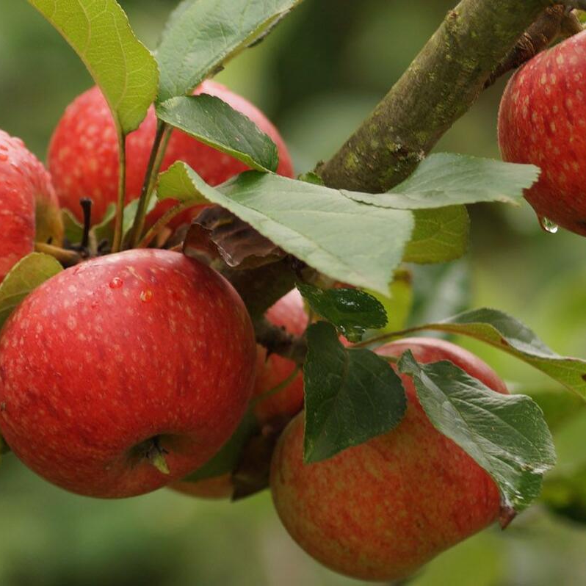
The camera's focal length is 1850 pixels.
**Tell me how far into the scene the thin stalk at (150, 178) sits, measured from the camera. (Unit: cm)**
46.6cm.

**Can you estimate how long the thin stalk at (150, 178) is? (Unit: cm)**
3.1cm.

